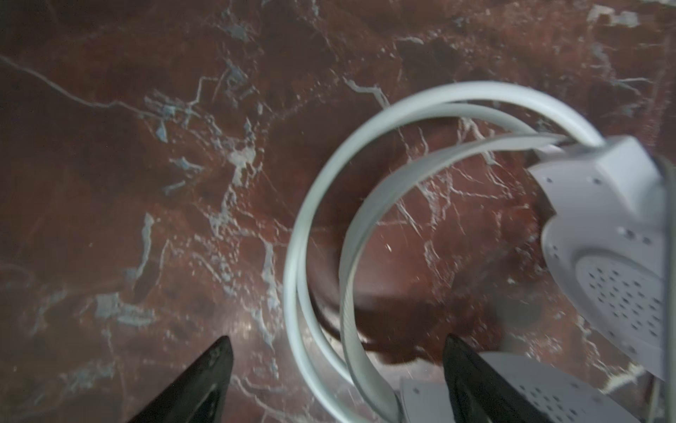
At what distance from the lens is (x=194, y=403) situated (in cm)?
6.2

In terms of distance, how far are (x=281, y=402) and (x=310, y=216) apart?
0.420 feet

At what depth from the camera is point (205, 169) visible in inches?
5.07

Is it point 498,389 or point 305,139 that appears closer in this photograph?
point 498,389

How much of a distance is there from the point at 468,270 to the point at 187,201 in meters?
0.186

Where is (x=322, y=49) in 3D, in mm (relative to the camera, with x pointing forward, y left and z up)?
(126, 8, 80)

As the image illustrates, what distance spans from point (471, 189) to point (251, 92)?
0.474ft

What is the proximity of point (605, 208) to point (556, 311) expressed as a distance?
11.8 centimetres

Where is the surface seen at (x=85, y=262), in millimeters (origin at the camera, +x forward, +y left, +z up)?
(129, 137, -26)

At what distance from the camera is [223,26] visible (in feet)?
0.385

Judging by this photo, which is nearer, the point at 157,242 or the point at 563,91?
the point at 157,242

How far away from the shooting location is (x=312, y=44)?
125mm

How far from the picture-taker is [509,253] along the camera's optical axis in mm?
171

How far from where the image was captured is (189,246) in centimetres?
13.5

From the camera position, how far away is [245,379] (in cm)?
15.8

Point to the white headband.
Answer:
[304, 219]

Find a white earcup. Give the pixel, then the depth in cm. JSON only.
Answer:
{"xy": [614, 263], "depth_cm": 12.3}

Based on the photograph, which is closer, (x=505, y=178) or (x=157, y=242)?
(x=157, y=242)

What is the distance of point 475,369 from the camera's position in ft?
0.222
